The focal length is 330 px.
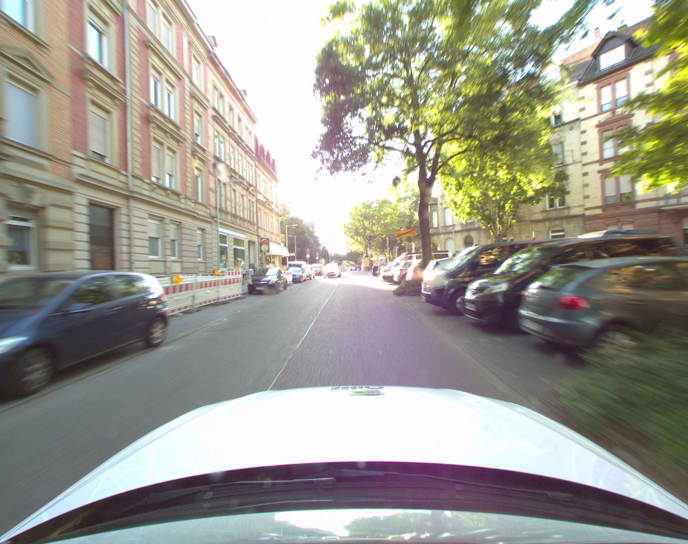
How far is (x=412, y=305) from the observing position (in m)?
11.4

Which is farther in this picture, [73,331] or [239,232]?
[239,232]

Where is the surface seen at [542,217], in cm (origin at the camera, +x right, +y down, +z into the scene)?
(1852, -505, 3013)

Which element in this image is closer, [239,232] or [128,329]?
[128,329]

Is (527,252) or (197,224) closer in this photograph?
(527,252)

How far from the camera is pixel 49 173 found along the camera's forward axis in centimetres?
1065

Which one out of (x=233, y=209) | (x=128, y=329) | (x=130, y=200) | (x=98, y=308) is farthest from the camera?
(x=233, y=209)

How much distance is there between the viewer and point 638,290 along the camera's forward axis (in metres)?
4.31

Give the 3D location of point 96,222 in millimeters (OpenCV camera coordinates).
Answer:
(-9503, -1898, 12953)

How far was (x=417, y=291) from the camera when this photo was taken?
562 inches

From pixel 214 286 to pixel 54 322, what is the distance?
9008mm

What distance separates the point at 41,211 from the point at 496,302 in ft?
43.6

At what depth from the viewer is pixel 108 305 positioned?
5.82m

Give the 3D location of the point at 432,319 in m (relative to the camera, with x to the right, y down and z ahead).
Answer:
(2.33, 1.22, 8.65)

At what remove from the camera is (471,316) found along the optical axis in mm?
7248

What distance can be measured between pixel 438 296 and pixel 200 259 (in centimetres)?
1716

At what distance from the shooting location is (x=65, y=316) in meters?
5.00

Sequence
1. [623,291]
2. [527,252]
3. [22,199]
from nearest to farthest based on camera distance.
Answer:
[623,291] < [527,252] < [22,199]

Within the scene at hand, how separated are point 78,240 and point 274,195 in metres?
31.0

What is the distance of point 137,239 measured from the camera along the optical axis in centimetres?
1472

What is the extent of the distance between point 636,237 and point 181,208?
18.9 meters

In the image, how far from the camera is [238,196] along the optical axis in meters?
28.0

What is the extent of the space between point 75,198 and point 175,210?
6217mm
